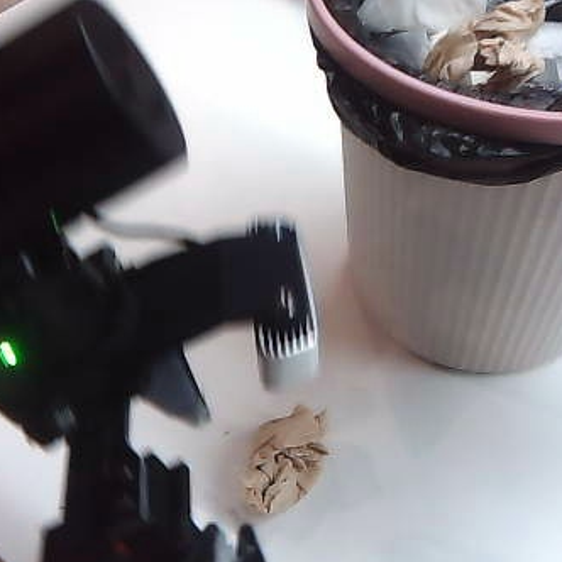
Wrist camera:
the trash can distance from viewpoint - 39.4 centimeters
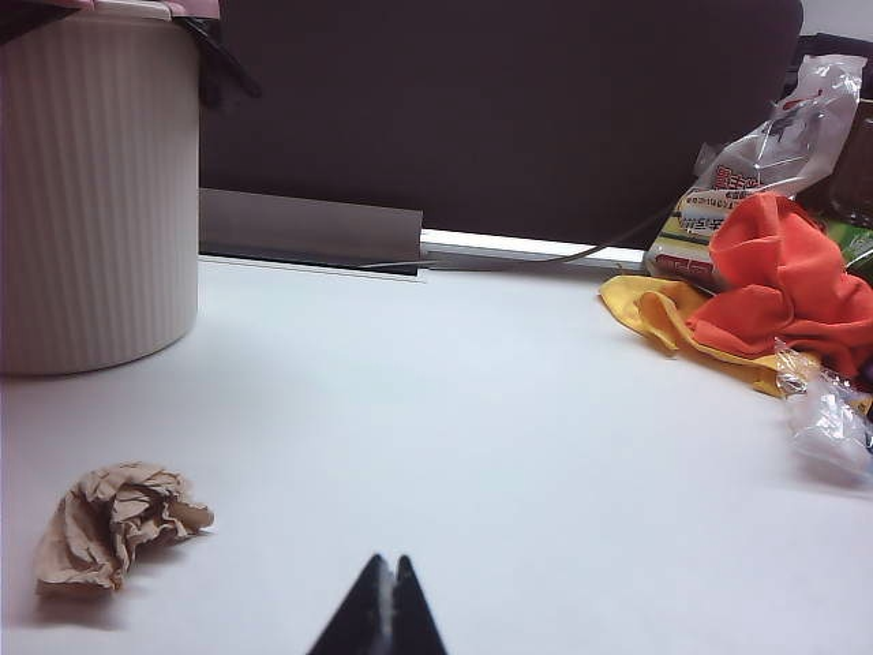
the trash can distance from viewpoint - 37.6 centimeters
